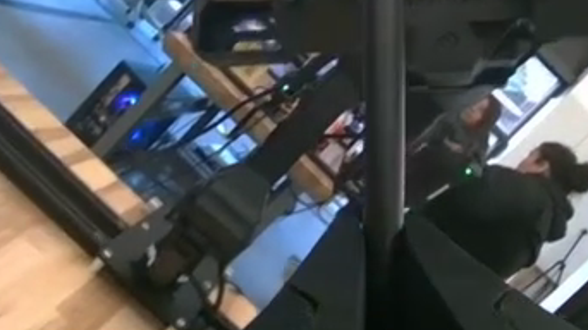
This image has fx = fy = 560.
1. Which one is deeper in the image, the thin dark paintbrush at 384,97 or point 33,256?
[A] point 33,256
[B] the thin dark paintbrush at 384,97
A
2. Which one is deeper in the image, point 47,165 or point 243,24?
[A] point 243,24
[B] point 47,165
B
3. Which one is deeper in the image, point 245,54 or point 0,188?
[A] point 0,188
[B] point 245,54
A
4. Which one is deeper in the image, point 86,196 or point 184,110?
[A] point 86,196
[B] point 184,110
B
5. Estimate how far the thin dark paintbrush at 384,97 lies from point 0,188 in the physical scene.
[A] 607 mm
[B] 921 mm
A
